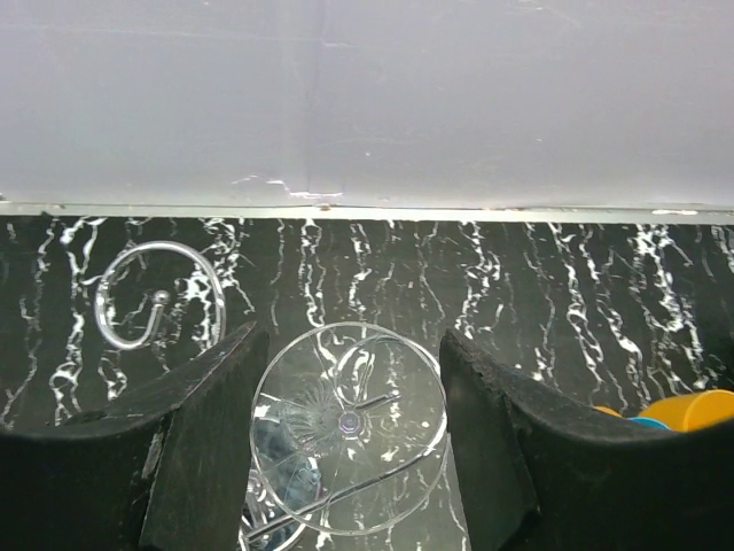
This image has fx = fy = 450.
Q: The point at column 336, row 338: less than 100 cm from camera? True or false?
A: True.
Q: How much further from the lens than the point at column 423, row 479 is the point at column 710, row 238? [centimetres] Just the number.
A: 17.4
Q: How far is the point at column 68, row 152 from where the picture was taken? [centimetres] Just the number.
A: 46.5
Q: which of the point at column 411, row 352 and the point at column 273, row 359 does the camera see from farther away
A: point at column 411, row 352
